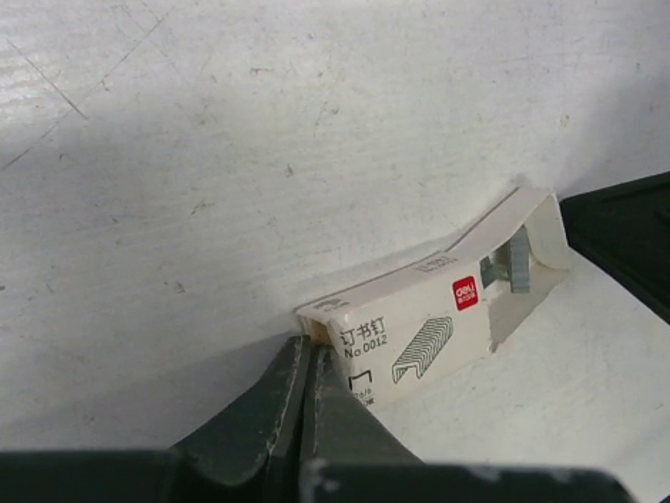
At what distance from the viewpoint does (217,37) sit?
13.0 centimetres

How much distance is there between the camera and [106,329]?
0.12m

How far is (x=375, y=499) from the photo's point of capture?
0.03 metres

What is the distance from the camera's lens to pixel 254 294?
5.60 inches

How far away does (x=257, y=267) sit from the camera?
142 millimetres

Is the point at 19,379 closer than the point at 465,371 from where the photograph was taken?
Yes

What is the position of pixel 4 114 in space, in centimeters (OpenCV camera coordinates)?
(-6.4, -2.7, 11.0)

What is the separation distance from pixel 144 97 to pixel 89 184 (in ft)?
0.07

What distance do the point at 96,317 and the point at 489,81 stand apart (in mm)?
130

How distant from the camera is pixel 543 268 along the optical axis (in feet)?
0.61

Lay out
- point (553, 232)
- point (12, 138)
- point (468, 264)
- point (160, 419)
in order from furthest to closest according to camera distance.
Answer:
point (553, 232), point (468, 264), point (160, 419), point (12, 138)

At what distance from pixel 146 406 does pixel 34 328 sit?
0.03 meters

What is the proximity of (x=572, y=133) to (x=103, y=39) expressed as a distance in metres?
0.15

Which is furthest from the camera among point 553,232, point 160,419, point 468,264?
point 553,232

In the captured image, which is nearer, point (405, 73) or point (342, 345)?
point (342, 345)

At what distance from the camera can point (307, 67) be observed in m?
0.14

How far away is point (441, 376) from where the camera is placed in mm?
154

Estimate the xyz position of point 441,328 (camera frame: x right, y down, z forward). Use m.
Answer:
(0.029, 0.021, 0.152)

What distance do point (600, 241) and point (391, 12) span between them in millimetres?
95

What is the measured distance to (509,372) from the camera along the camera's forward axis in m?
0.20

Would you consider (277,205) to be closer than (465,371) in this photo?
Yes

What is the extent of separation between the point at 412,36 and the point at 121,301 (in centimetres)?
10.3

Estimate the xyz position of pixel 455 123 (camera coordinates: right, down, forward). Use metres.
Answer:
(0.036, -0.038, 0.169)
